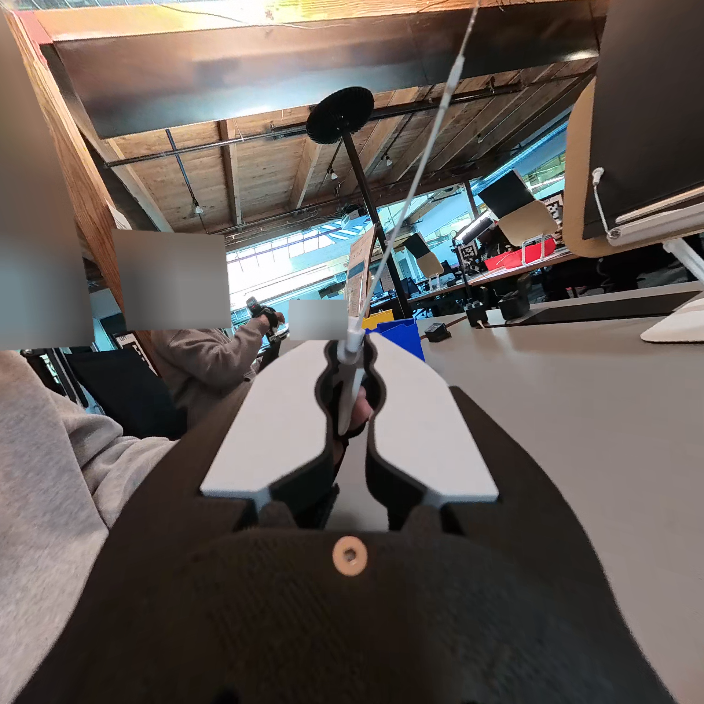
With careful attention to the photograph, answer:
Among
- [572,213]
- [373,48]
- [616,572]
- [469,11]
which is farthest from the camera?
[469,11]

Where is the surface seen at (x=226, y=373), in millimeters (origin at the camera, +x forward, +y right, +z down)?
(1091, -464, 79)

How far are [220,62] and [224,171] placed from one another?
2.741m

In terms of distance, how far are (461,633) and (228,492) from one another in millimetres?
49

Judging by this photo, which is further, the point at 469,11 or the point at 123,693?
the point at 469,11

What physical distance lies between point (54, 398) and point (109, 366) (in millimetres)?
965

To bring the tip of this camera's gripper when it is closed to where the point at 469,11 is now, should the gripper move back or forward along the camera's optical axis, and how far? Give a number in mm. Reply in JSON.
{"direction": "forward", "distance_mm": 2403}

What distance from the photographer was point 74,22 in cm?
162.8

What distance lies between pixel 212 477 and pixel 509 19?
14.047 feet

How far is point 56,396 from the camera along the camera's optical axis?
0.330 metres

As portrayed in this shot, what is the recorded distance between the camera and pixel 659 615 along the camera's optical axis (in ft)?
0.428

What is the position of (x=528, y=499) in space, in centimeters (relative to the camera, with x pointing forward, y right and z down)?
(6.4, 3.8, 3.2)

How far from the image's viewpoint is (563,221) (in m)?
0.411

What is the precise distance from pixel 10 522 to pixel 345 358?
0.307 meters

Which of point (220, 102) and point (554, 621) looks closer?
point (554, 621)

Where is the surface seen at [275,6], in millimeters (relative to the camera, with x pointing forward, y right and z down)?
(1942, -500, -2269)

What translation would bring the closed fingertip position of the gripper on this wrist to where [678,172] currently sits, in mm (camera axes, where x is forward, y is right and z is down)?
(148, 325, -171)

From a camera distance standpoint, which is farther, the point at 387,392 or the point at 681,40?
the point at 681,40

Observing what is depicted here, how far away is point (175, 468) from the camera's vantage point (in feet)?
0.225

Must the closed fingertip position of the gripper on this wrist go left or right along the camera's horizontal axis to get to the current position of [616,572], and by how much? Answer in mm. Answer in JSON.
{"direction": "right", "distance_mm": 136}

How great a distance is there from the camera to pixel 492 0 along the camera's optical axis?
253.8 cm

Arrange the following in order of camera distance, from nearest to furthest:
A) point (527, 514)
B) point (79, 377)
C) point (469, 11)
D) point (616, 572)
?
point (527, 514), point (616, 572), point (79, 377), point (469, 11)

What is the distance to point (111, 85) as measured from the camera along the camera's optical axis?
1.777 m

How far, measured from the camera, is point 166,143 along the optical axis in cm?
341.6

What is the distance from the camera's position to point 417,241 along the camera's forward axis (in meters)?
2.842

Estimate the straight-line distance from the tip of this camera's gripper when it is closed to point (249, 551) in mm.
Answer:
105

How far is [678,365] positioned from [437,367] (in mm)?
325
